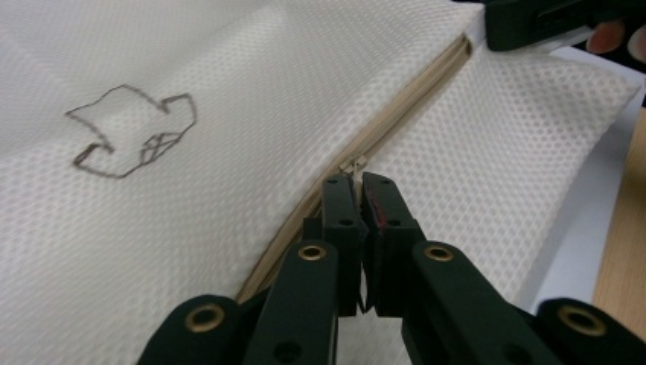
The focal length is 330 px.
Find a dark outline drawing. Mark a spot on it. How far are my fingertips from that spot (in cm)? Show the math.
Where the fingertips would meet: pixel (351, 204), depth ~ 11.4 cm
Dark outline drawing: pixel (130, 133), depth ~ 17.0 cm
Ahead = object depth - fingertip depth = 17.0 - 11.4 = 5.6 cm
Right of the fingertips ~ -10.9 cm
Down from the fingertips ~ -3.3 cm
Total distance = sqrt(ahead**2 + right**2 + down**2) = sqrt(5.6**2 + (-10.9)**2 + (-3.3)**2) = 12.7 cm
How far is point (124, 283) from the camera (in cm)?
10.8
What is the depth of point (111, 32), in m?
0.23
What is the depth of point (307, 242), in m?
0.07
